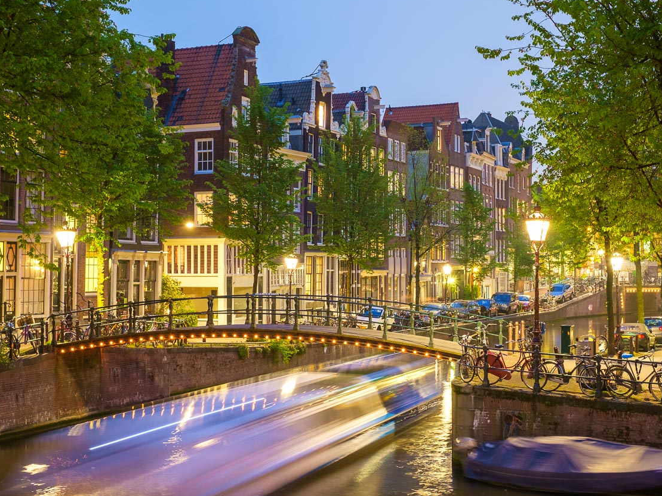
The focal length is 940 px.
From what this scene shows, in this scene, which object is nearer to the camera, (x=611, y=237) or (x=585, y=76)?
(x=585, y=76)

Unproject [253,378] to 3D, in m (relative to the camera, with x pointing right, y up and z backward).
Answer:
(-2.93, -4.93, -35.42)

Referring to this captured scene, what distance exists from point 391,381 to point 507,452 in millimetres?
19156

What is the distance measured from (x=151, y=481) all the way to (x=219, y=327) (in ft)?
26.1

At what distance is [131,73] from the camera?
21796mm

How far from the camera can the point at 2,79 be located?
19471mm

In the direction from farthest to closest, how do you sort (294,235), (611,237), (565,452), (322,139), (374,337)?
(322,139) → (294,235) → (611,237) → (374,337) → (565,452)

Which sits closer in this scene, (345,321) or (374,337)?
(374,337)

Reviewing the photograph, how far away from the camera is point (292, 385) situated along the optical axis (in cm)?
3558

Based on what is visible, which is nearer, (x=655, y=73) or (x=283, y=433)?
(x=655, y=73)

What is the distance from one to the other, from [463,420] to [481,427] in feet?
1.43

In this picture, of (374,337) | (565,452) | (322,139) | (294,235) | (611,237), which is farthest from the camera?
(322,139)

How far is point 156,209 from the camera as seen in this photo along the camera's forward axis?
27908 millimetres

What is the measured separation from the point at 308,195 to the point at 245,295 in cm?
2568

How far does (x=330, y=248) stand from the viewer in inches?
1841

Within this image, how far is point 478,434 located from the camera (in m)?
20.3

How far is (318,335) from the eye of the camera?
1061 inches

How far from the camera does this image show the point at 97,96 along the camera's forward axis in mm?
21180

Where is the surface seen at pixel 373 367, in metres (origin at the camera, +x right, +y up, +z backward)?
(1.96, -5.54, -43.33)

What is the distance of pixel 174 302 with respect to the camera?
41115 mm

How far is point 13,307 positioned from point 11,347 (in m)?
9.29

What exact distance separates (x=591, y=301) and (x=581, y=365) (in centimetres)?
5834

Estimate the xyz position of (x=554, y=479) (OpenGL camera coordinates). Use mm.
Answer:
(4394, -4553, -18306)
